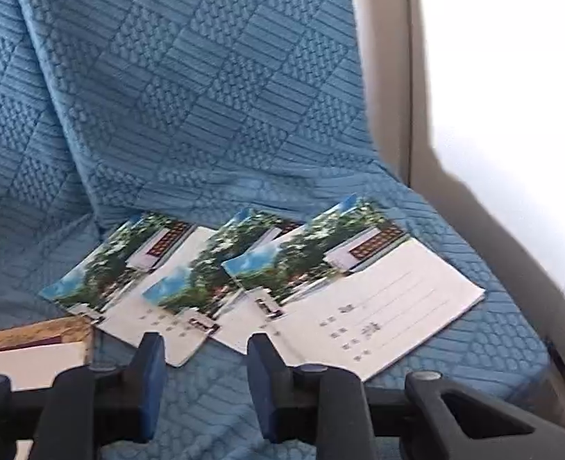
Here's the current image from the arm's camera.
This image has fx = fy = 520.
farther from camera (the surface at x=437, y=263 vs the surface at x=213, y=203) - The surface at x=213, y=203.
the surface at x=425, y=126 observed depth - 0.67 metres.
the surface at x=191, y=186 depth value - 0.57 metres.
